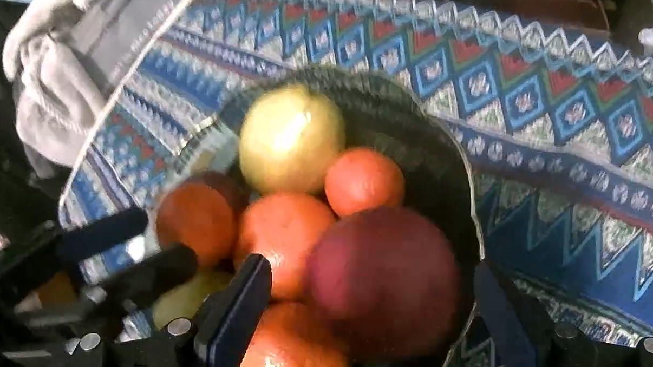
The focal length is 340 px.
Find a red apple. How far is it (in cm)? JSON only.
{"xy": [385, 281], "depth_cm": 11.6}
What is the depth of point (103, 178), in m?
0.329
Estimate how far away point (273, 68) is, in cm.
29.2
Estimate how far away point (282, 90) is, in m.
0.194
